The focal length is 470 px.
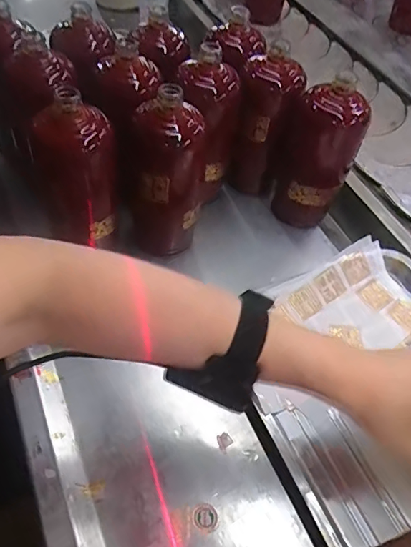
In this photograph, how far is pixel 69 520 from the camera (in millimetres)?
375

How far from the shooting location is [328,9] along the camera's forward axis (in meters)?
1.009

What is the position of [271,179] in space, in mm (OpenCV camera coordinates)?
(91, -131, 665)

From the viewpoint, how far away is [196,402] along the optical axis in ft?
1.475

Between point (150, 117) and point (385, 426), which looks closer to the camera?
point (385, 426)

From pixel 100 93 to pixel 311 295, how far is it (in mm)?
337

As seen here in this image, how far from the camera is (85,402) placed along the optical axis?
0.444 m

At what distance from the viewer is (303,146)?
602mm

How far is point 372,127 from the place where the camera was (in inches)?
30.16

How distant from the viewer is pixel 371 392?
12.54 inches

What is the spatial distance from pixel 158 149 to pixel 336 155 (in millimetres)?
225

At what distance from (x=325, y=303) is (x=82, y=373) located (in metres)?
0.274

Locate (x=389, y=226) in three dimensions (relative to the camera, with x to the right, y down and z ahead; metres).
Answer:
(0.237, -0.060, 0.614)

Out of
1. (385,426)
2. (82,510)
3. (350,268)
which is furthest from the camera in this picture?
(350,268)

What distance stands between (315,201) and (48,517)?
1.500 feet

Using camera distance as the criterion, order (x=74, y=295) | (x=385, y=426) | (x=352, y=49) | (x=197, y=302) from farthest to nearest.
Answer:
(x=352, y=49) → (x=385, y=426) → (x=197, y=302) → (x=74, y=295)

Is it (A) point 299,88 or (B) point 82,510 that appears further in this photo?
(A) point 299,88

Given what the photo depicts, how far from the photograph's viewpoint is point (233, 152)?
0.645 m

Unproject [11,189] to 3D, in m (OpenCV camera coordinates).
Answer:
(-0.243, -0.106, 0.594)

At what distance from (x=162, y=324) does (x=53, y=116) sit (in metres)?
0.272

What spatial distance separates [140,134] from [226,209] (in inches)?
7.66

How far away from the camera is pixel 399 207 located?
640mm

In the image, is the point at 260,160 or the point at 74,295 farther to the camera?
the point at 260,160
